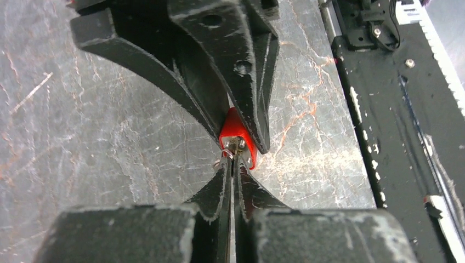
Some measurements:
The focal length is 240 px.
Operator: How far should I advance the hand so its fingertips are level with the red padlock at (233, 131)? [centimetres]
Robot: 1.2 centimetres
